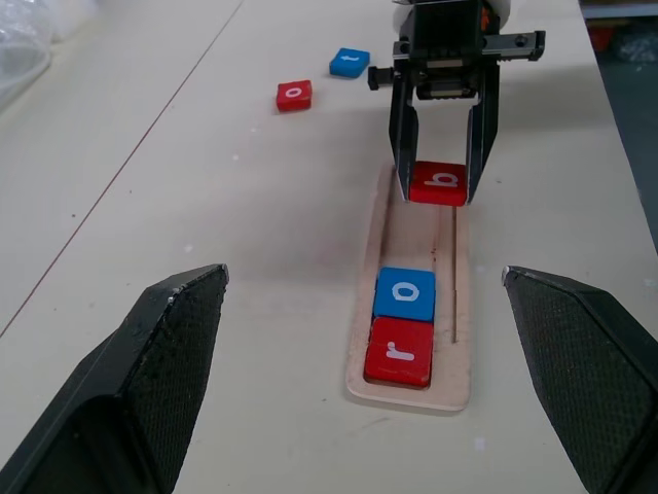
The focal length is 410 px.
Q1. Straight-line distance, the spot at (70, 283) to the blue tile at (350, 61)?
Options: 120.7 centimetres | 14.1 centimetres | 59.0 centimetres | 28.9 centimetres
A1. 28.9 centimetres

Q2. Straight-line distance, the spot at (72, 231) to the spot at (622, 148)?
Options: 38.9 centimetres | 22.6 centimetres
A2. 38.9 centimetres

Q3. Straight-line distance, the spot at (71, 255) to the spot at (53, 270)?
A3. 1.4 centimetres

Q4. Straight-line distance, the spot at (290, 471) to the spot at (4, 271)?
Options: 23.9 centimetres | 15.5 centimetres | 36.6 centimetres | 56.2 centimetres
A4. 23.9 centimetres

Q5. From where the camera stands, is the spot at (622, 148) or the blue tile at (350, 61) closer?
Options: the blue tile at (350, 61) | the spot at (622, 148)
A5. the spot at (622, 148)

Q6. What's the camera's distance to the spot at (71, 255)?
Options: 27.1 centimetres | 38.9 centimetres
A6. 27.1 centimetres

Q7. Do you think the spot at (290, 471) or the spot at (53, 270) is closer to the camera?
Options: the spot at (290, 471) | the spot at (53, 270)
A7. the spot at (290, 471)

